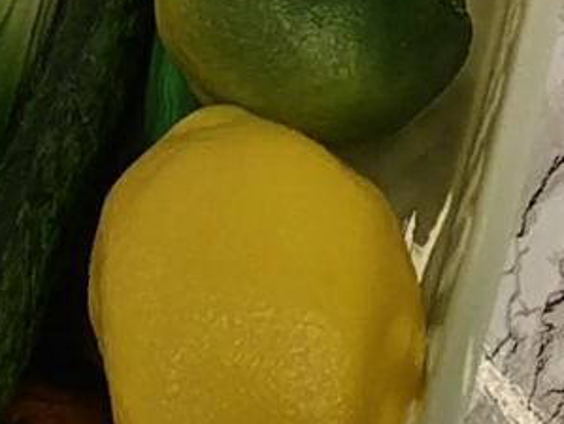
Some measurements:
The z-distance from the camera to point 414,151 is 6.6 inches.
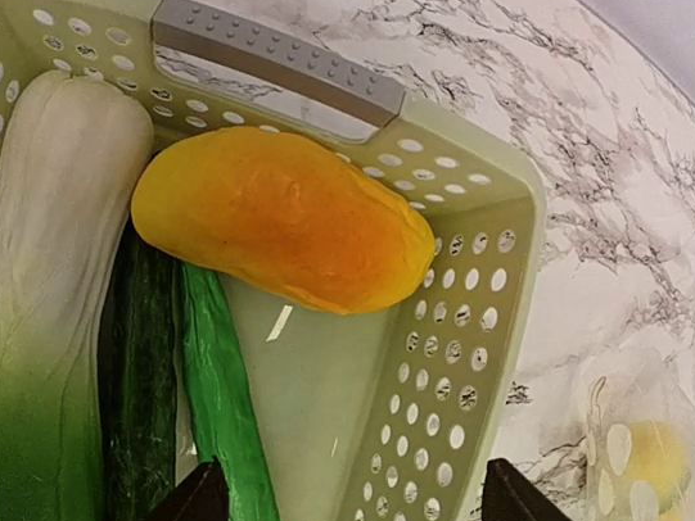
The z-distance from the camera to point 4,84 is 4.5 inches.
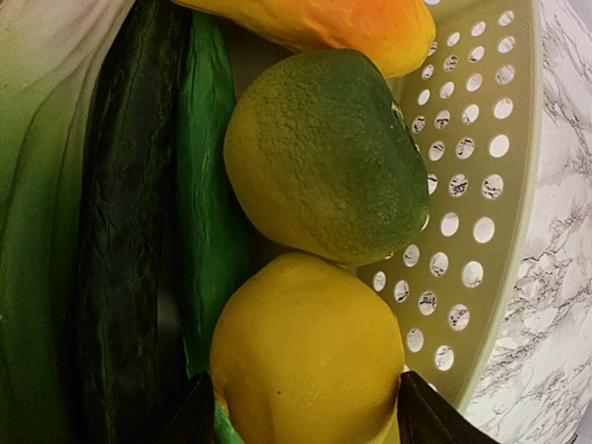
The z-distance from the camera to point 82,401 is 2.5 inches.
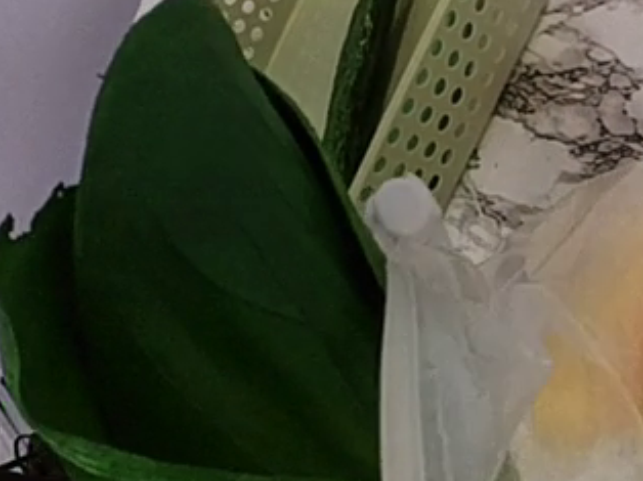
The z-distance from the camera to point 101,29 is 28.4 inches.
